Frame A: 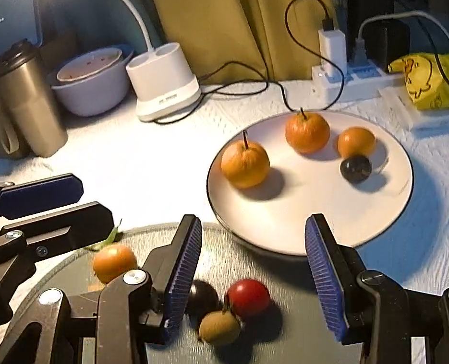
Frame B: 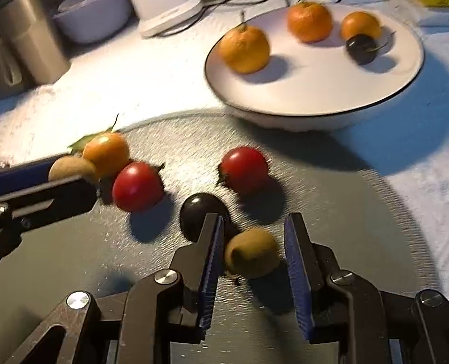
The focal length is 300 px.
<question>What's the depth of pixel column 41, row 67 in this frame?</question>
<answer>approx. 0.36 meters</answer>
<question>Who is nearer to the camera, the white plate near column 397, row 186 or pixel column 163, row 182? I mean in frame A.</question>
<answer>the white plate near column 397, row 186</answer>
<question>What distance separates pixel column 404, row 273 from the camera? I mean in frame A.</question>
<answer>approx. 0.18 meters</answer>
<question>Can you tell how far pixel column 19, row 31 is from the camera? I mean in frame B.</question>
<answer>approx. 0.30 meters</answer>
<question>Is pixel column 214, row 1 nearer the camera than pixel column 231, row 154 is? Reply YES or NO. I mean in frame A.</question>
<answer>NO</answer>
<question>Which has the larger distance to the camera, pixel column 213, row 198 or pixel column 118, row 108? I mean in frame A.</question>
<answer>pixel column 118, row 108</answer>
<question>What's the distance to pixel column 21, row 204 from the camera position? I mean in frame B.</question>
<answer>approx. 0.11 meters</answer>
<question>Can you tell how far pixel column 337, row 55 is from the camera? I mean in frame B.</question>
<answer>approx. 0.23 meters</answer>
